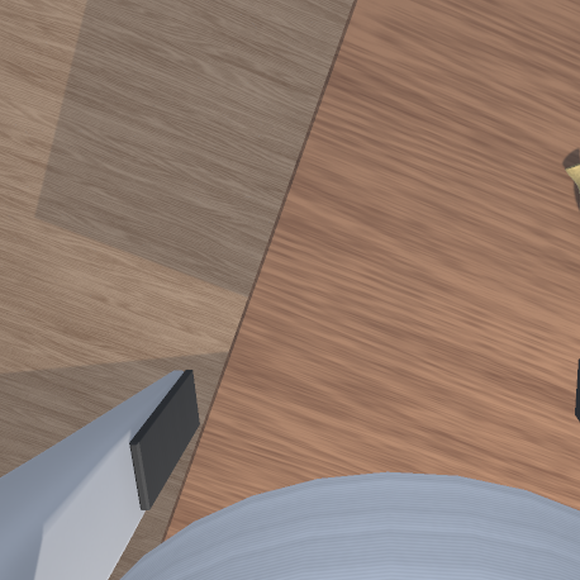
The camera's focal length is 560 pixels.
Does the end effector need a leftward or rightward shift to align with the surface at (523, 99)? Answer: right
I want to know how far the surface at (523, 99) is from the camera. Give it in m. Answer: 0.290m
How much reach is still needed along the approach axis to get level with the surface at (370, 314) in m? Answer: 0.166m
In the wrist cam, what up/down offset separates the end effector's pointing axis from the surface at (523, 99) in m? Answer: up 0.082m
